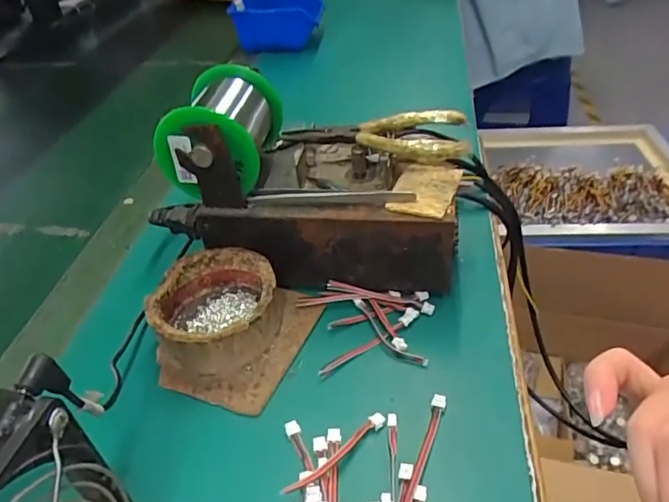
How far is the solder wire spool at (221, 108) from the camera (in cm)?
37.0
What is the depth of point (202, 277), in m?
0.34
